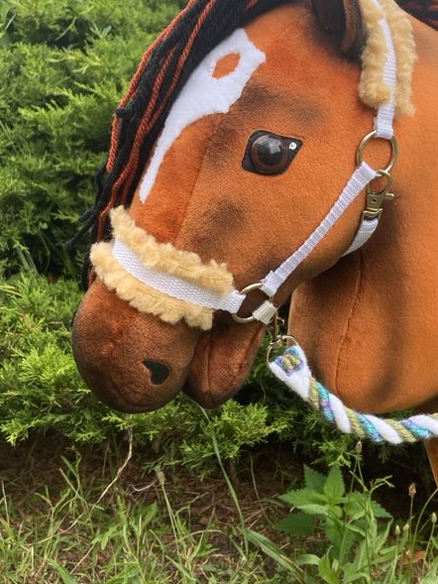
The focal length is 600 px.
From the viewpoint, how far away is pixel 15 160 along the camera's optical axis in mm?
1671

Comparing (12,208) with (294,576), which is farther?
(12,208)

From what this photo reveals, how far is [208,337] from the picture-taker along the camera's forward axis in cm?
72

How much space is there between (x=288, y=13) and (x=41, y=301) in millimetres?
1052

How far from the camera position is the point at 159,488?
1.54 metres

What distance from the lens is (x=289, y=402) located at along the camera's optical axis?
153 cm

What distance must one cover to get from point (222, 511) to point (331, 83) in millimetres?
1192

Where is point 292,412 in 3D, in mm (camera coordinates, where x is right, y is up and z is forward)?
(182, -291, 1500)

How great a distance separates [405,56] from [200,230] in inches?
12.1

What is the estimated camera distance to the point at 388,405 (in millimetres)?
811

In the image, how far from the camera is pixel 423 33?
0.71 metres

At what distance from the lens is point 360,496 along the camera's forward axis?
1402mm

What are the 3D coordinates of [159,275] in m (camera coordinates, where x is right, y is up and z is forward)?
(-0.06, 0.02, 0.64)

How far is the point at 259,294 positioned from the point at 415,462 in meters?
1.12

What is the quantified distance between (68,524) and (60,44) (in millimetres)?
1563

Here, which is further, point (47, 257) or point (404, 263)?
point (47, 257)

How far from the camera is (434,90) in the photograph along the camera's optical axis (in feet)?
2.26

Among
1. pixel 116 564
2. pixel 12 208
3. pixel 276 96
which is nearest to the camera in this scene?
pixel 276 96

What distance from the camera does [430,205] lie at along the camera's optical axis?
0.72 meters

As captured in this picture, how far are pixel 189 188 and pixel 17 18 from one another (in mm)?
1788

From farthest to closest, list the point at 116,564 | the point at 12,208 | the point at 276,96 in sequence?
the point at 12,208 → the point at 116,564 → the point at 276,96

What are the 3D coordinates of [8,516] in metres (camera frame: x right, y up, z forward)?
(-0.47, -0.50, 1.45)

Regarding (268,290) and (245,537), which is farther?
(245,537)
